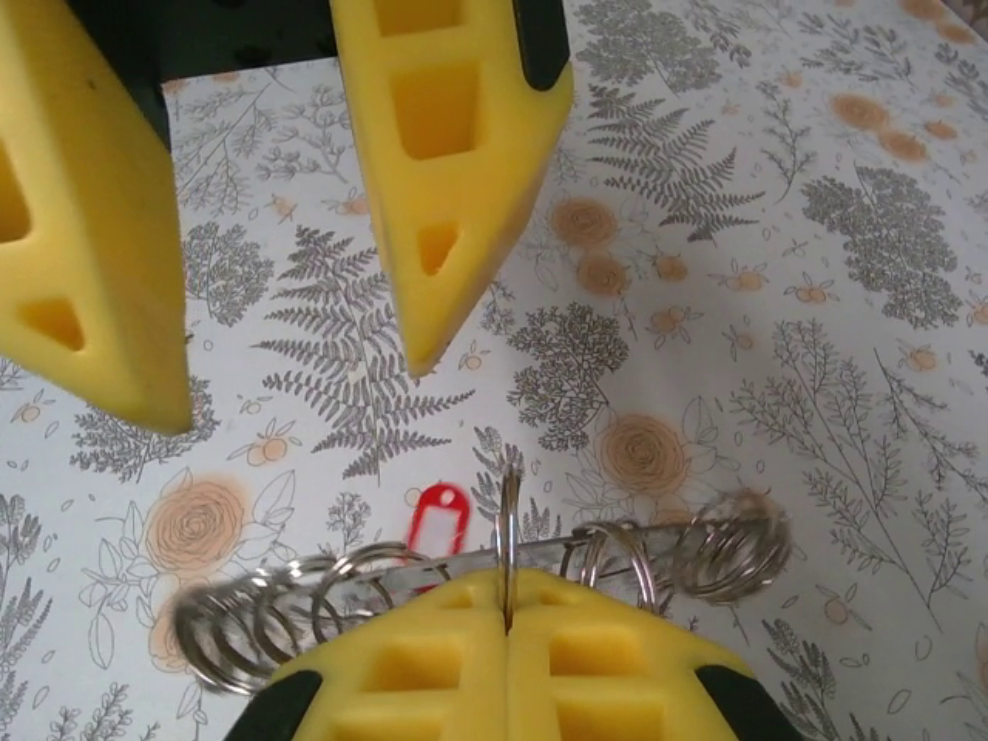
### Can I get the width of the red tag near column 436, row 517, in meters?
Approx. 0.024 m

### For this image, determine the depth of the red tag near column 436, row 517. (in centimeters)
Approx. 25.5 cm

